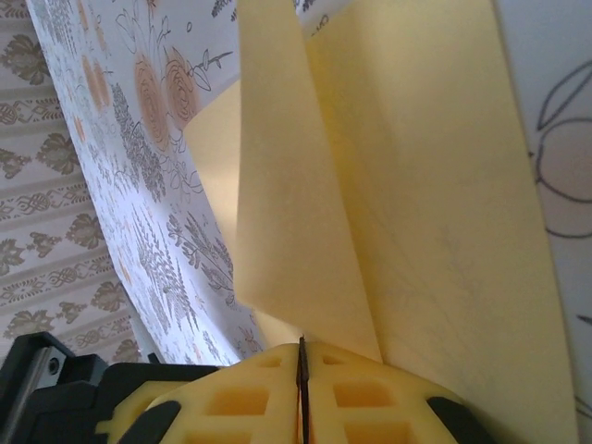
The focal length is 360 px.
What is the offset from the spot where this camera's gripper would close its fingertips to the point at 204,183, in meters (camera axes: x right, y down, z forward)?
(-0.034, -0.049, 0.033)

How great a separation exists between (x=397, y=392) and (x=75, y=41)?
1.059 ft

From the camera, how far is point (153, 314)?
393mm

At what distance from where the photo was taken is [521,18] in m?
0.039

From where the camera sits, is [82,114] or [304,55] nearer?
[304,55]

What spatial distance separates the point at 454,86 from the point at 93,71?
0.272m

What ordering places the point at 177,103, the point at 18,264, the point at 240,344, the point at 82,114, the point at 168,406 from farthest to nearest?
1. the point at 18,264
2. the point at 82,114
3. the point at 240,344
4. the point at 177,103
5. the point at 168,406

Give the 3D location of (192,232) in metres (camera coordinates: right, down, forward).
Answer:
(-0.049, 0.005, 0.168)

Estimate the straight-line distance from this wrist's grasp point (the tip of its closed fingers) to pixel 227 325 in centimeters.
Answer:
8.3

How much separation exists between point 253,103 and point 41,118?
654mm

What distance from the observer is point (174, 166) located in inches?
6.25

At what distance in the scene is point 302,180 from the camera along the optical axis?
70 mm

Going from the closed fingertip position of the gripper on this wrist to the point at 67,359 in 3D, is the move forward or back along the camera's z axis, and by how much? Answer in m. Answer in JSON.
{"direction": "forward", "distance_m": 0.049}

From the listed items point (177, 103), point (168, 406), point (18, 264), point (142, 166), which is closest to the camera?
point (168, 406)

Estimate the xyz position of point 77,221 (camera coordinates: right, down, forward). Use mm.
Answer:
(-394, 0, 637)

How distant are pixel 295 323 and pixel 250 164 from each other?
39 millimetres

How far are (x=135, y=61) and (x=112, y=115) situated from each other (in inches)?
3.80

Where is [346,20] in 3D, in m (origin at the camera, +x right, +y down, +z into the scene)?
(0.008, -0.032, 0.058)

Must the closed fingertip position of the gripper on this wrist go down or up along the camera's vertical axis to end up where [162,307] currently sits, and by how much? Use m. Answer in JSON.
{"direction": "down", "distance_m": 0.041}

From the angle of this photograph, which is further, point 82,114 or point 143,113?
point 82,114

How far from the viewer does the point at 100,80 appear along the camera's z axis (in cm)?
23.7

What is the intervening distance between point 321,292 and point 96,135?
33.2 centimetres

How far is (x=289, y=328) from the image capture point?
0.325ft

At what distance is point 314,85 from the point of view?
0.219ft

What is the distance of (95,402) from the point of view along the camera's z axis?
11.1 centimetres

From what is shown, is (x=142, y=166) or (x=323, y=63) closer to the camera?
(x=323, y=63)

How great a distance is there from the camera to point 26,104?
1.805ft
